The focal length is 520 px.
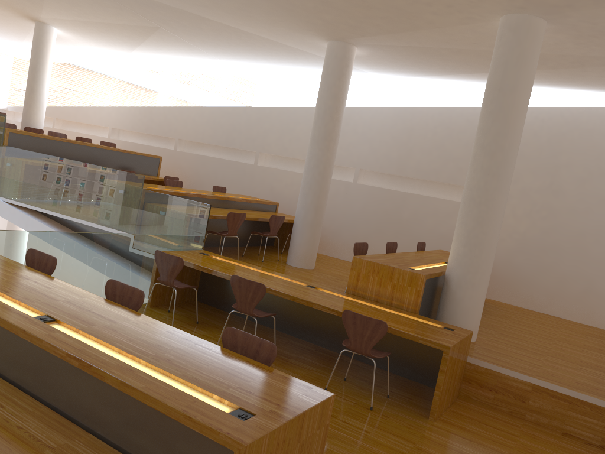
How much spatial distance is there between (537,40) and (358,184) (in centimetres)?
458

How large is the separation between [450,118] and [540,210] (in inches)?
78.7

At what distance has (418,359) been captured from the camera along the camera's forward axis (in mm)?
4843

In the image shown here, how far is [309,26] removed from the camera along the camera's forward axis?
698cm

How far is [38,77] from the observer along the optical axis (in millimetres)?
10991

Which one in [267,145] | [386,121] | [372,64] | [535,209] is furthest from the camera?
[267,145]

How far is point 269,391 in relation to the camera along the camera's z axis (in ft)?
8.30

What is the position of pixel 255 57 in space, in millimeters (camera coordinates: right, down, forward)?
(-858, -3092, 9570)

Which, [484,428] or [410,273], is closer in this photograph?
[484,428]

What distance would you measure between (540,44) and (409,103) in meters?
3.98

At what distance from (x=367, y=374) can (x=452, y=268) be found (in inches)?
53.6

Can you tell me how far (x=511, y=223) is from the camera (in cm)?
794

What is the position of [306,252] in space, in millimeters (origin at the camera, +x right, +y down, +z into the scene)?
(64, 365, 7612)

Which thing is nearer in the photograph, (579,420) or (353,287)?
(579,420)

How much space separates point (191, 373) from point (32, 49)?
35.4 ft

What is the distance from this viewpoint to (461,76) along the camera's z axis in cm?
785

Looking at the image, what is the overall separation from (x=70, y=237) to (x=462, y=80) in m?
6.12

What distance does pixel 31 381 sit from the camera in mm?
2703

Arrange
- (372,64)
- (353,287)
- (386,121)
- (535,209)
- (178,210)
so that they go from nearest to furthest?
(353,287) < (178,210) < (535,209) < (372,64) < (386,121)

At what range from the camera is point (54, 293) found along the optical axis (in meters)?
3.43

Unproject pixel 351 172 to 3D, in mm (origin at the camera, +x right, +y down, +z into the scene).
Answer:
(888, -984, 9541)

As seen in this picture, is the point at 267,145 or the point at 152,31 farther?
the point at 267,145

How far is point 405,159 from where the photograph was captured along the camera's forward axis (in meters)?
8.80
